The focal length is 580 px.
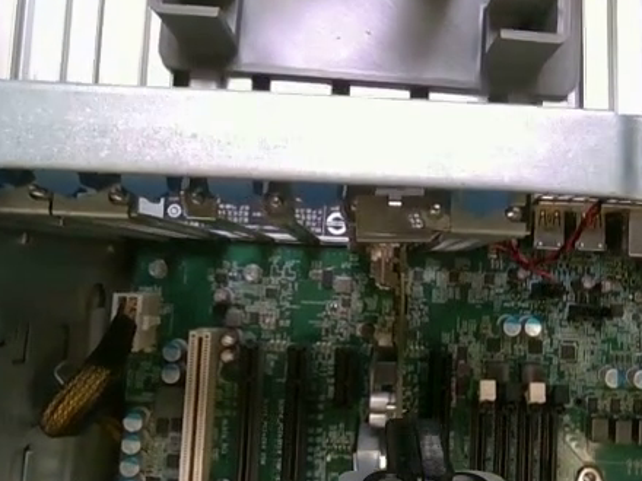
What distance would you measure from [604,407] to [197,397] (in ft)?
0.579

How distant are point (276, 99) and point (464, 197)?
55 millimetres

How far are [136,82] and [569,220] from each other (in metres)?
0.215

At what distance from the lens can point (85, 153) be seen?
0.109 meters

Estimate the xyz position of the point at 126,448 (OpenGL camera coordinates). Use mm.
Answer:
(-80, -86, -249)

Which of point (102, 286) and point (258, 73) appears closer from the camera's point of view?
point (102, 286)

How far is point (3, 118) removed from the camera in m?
0.110

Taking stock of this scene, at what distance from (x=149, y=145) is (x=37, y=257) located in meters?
0.112

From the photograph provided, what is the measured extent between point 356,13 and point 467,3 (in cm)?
5.7

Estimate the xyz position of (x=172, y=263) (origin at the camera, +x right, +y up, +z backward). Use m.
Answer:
(-0.065, -0.010, -0.262)

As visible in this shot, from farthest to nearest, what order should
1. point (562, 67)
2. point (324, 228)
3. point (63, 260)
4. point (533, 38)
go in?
point (562, 67) > point (533, 38) > point (63, 260) > point (324, 228)

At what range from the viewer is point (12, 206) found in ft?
0.504

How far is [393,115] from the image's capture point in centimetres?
10.5

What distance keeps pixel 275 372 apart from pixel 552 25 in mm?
197

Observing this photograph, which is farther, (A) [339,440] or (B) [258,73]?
(B) [258,73]

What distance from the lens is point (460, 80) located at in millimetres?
277

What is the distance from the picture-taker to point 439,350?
251 mm

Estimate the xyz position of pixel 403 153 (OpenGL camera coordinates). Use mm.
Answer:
(15, 16, -105)

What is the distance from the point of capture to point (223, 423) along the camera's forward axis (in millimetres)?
254

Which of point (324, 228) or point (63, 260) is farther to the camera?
point (63, 260)

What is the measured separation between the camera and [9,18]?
29.4 cm

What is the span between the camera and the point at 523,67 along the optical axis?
0.263m

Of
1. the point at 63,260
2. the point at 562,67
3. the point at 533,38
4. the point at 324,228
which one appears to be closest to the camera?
the point at 324,228
